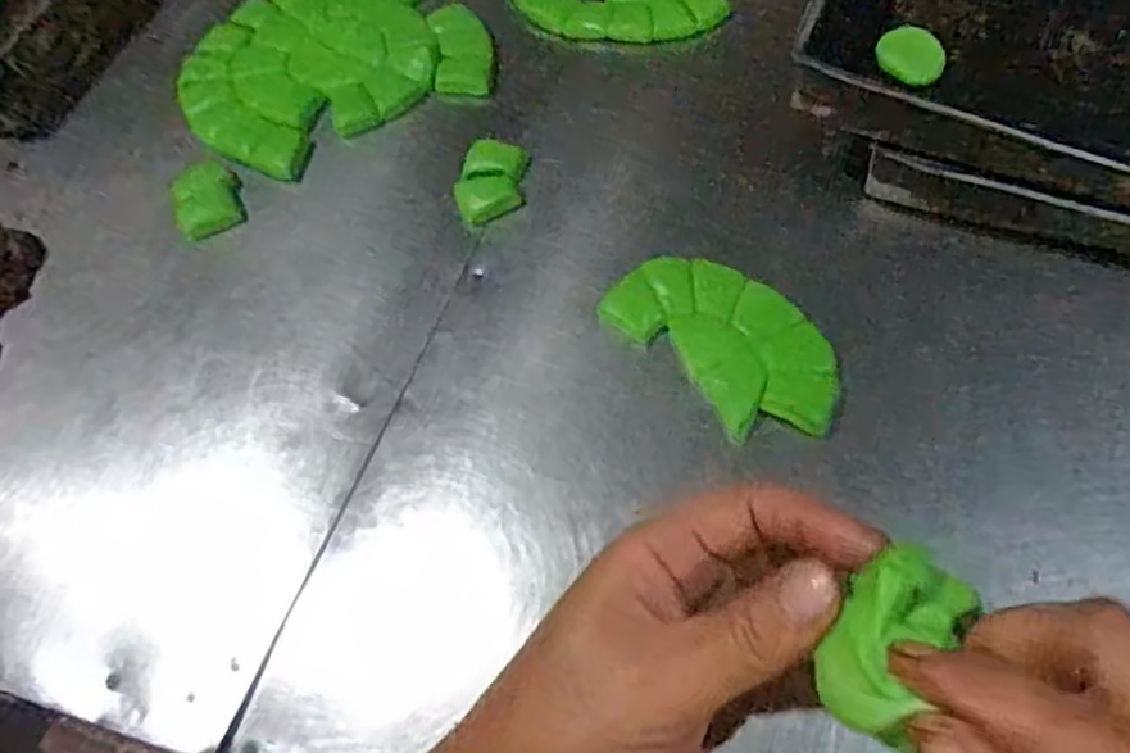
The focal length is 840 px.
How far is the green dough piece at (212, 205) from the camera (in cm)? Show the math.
Endpoints: (208, 159), (208, 238)
Physical size ≈ 7.3 cm
Apparent size = 238 − 159 = 79 px
Depth = focal length × physical size ÷ apparent size = 840 × 7.3 ÷ 79 = 77.6 cm
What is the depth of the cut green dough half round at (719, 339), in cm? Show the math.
Endpoints: (640, 265), (826, 435)
Physical size ≈ 20.6 cm
Apparent size = √((826 − 640)² + (435 − 265)²) = 252 px
Depth = focal length × physical size ÷ apparent size = 840 × 20.6 ÷ 252 = 68.7 cm
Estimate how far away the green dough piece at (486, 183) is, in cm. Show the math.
Endpoints: (481, 138), (481, 226)
Physical size ≈ 8.3 cm
Apparent size = 226 − 138 = 88 px
Depth = focal length × physical size ÷ apparent size = 840 × 8.3 ÷ 88 = 79.2 cm
